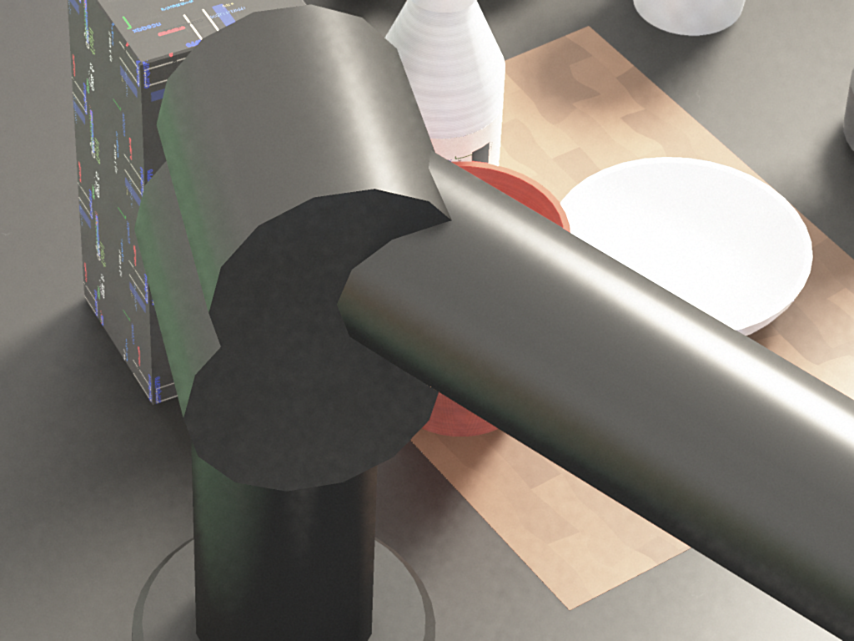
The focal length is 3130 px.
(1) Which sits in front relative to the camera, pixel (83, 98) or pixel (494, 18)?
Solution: pixel (83, 98)
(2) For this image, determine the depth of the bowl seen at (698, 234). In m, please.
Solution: approx. 1.39 meters
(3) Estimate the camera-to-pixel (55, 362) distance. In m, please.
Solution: approx. 1.32 meters
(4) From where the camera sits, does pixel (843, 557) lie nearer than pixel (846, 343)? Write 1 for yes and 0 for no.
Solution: 1
